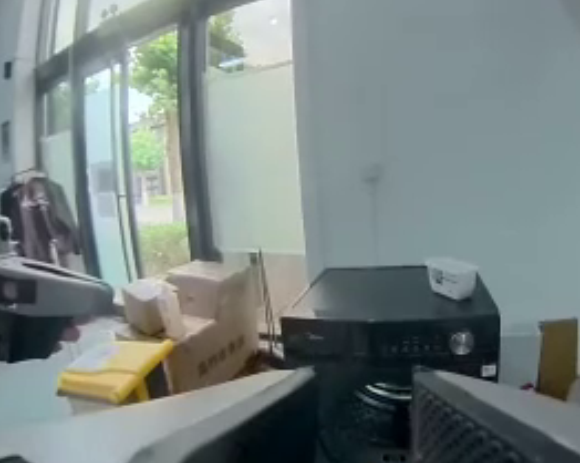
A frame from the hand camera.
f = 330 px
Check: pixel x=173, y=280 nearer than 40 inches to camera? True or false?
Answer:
false
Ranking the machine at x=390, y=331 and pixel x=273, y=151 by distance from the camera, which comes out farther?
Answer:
pixel x=273, y=151
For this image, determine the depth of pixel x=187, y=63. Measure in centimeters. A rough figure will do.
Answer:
236 centimeters
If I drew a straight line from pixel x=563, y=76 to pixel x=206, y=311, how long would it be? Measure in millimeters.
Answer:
2253 millimeters
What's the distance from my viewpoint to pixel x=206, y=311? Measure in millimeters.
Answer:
1994 millimeters
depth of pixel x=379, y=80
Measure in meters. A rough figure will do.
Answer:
1.50 meters
